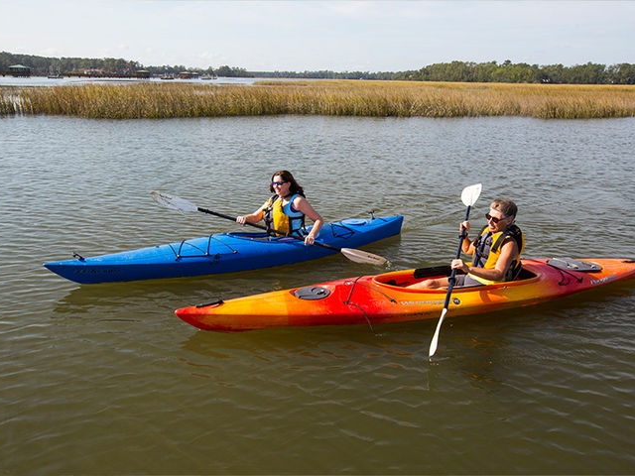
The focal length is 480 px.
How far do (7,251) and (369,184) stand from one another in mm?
6760

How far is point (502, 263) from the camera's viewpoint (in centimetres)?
459

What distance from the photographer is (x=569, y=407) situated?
140 inches

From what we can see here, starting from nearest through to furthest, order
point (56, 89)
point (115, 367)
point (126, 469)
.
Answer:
point (126, 469), point (115, 367), point (56, 89)

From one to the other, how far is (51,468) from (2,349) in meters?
1.64

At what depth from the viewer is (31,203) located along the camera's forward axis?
7.97m

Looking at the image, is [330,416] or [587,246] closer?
[330,416]

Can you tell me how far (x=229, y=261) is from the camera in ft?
18.7

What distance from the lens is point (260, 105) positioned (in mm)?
22155

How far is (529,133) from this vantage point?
729 inches

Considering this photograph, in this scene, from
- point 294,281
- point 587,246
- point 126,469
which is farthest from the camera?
point 587,246

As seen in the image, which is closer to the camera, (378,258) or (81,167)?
(378,258)

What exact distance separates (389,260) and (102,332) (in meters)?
3.69

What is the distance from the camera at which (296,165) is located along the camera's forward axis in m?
12.1

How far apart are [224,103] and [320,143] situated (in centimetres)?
774

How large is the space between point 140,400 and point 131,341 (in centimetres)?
88

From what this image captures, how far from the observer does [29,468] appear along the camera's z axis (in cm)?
284

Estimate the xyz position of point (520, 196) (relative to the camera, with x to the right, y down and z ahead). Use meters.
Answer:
(4.07, -0.83, 9.58)

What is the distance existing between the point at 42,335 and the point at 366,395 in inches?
116

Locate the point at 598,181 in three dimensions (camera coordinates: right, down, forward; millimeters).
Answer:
(6437, -1284, 10965)

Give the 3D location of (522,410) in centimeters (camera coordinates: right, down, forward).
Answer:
(151, 127, 352)

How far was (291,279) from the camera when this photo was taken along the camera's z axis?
5805 mm

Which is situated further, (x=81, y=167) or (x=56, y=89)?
(x=56, y=89)
